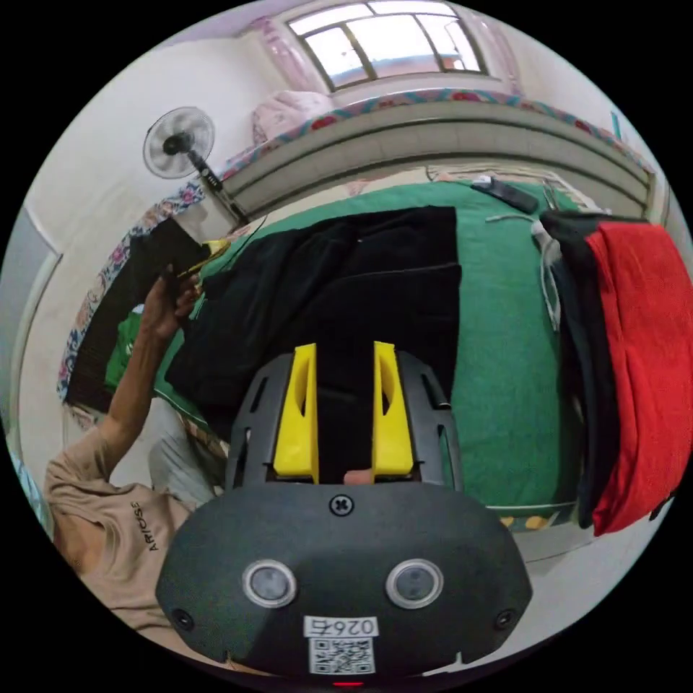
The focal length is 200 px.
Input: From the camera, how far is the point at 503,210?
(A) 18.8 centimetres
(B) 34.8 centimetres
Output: B
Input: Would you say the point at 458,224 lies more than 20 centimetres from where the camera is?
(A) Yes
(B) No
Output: A
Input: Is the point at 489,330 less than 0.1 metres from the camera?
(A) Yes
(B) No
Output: B
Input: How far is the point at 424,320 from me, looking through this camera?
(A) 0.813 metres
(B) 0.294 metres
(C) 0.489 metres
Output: B
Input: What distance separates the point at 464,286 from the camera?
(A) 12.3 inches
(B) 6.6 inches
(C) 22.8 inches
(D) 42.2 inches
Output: A
